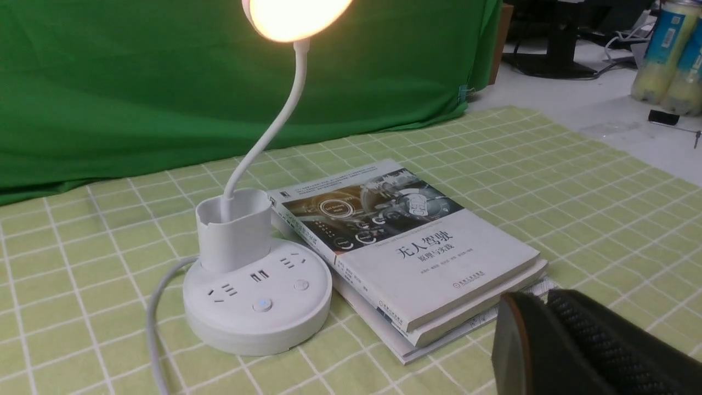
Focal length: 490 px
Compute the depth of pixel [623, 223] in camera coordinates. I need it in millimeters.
655

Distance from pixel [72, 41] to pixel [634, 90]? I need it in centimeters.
110.1

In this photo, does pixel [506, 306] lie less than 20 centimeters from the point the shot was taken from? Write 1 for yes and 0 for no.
1

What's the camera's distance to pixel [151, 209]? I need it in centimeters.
58.2

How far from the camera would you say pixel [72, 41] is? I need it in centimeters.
53.4

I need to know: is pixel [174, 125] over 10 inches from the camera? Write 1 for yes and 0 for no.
1

